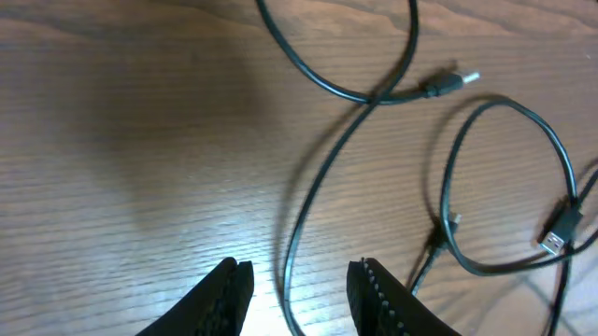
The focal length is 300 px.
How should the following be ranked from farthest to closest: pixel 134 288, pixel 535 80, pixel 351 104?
pixel 535 80, pixel 351 104, pixel 134 288

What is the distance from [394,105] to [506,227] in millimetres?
135

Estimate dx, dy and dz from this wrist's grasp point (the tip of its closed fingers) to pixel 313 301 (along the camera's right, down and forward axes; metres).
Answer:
(0.008, 0.046, 0.086)

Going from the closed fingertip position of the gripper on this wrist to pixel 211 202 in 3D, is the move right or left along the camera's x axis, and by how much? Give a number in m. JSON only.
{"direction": "left", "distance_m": 0.046}

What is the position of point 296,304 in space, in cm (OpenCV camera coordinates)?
(-0.3, 8.0, 17.8)

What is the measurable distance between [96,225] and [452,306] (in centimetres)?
23.1

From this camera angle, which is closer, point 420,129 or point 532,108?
point 420,129

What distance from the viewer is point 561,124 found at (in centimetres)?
24.4

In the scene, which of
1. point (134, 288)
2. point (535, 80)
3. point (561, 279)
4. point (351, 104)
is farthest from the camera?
point (561, 279)

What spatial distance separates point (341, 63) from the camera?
0.18 meters

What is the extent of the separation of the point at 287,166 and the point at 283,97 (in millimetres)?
38

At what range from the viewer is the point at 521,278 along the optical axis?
0.24m

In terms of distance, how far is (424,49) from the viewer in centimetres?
19.7

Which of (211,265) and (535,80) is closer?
(211,265)

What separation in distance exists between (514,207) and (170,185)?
9.61 inches

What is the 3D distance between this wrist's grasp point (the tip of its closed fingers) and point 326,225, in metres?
0.09

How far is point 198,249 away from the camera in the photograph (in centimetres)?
15.8

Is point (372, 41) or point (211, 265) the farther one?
point (372, 41)

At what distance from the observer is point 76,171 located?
0.14 m

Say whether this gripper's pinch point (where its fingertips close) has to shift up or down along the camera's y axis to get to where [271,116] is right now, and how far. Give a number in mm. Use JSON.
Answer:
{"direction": "up", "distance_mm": 62}

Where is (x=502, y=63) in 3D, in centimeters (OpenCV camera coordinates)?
(14.7, -7.7, 22.0)

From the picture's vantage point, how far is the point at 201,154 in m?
0.16

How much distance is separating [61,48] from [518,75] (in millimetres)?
285

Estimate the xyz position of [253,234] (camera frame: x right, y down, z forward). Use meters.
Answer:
(-0.026, 0.037, 0.167)

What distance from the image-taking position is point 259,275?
0.17m

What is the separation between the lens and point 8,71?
0.423 ft

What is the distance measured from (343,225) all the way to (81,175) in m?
0.14
